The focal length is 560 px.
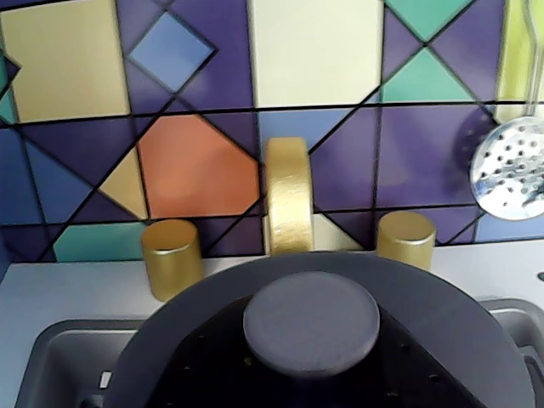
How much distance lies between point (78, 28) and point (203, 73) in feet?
0.191

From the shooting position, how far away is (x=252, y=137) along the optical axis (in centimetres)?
26.4

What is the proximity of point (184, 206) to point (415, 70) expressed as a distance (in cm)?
13.1

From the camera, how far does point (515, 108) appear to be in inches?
10.21

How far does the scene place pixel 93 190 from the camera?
278 mm

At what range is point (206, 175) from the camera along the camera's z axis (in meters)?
0.274

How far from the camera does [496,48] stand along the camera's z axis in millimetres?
243

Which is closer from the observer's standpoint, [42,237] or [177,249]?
[177,249]

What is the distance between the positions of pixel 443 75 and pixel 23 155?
206mm

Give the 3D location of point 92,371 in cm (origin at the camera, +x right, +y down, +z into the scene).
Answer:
(-9.1, 7.8, 24.7)

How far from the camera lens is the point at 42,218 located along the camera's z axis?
28.7cm

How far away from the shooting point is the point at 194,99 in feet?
0.833

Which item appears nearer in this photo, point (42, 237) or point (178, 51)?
point (178, 51)

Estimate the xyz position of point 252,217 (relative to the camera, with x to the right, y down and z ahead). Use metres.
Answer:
(-0.020, 0.008, 0.287)

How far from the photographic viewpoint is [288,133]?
0.264 metres

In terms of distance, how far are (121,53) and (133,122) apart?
0.034 m

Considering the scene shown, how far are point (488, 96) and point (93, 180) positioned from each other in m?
0.196

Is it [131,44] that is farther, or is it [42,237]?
[42,237]

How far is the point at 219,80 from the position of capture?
249 millimetres

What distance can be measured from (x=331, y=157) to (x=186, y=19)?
9.3 cm

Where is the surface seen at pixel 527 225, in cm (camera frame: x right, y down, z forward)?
(13.0, 1.4, 30.0)
